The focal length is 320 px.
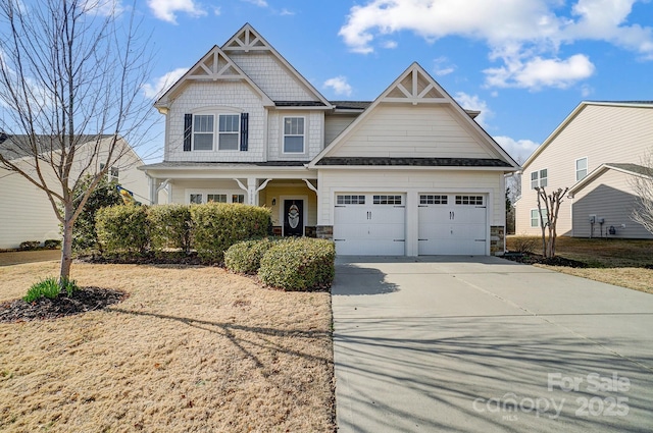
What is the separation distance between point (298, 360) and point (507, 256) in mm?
10340

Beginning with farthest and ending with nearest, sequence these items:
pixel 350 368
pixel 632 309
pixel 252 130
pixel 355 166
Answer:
pixel 252 130, pixel 355 166, pixel 632 309, pixel 350 368

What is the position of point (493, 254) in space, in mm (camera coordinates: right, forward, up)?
(6089, 11688, -1378)

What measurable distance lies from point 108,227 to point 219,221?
131 inches

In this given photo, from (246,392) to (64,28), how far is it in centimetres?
629

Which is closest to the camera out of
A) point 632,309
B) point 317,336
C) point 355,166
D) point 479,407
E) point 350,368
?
point 479,407

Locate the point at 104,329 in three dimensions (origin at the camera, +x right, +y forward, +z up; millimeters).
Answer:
(-2948, 4254, -1505)

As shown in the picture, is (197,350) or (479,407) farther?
(197,350)

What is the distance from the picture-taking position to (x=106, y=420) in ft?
8.28

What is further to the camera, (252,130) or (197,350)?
(252,130)

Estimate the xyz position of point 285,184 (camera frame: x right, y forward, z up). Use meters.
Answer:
(-1.97, 15.26, 1.51)

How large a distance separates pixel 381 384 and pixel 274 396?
3.30 feet

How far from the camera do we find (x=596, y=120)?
725 inches

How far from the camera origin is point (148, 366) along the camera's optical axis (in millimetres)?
3307

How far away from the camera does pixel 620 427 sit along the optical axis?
8.19 feet

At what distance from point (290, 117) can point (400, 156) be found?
5.34 meters

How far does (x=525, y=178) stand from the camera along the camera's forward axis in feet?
82.4

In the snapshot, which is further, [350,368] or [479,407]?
[350,368]

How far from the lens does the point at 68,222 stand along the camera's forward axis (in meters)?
5.52

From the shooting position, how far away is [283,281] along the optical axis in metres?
6.32

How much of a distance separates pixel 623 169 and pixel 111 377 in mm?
20522

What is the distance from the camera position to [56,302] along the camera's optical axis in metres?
5.07

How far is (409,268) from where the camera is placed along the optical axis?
29.6 feet
